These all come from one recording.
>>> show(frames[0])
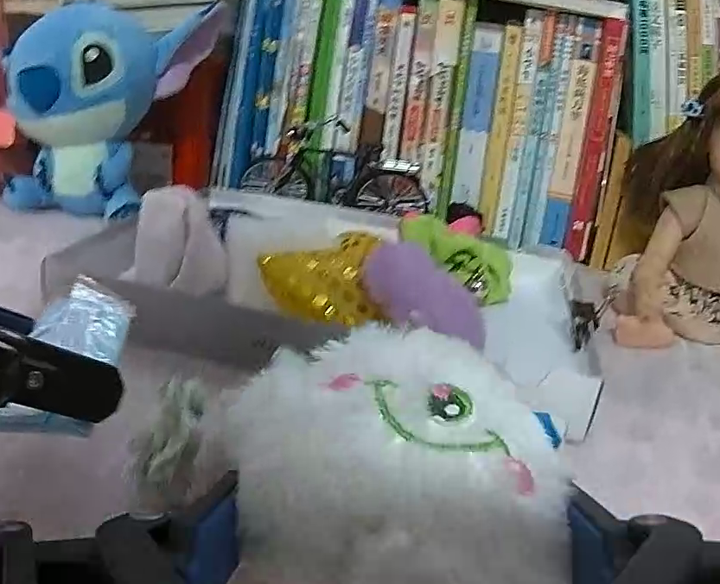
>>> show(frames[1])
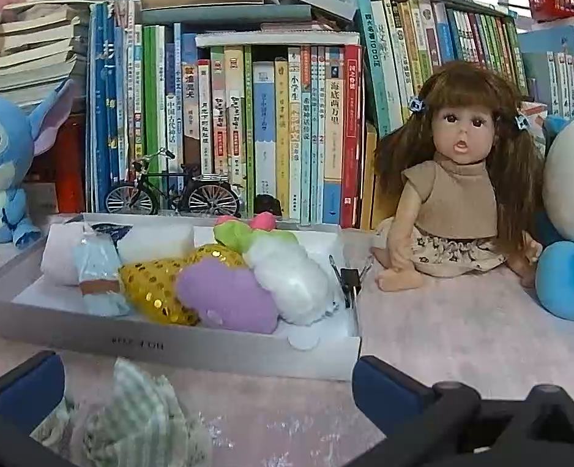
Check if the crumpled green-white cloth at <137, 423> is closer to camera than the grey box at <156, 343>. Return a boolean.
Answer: true
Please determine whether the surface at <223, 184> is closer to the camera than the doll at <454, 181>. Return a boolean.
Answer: false
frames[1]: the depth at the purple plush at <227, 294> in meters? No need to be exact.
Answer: 0.31m
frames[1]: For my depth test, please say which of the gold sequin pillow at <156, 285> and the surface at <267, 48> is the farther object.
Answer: the surface at <267, 48>
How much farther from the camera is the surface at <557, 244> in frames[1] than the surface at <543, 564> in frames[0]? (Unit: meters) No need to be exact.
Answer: 0.27m
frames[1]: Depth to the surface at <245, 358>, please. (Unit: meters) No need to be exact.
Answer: 0.29m
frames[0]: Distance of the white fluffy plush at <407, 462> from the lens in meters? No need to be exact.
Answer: 0.13m
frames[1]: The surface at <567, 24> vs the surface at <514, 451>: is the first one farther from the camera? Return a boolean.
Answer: true
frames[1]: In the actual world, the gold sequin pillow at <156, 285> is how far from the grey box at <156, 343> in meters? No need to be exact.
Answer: 0.06m
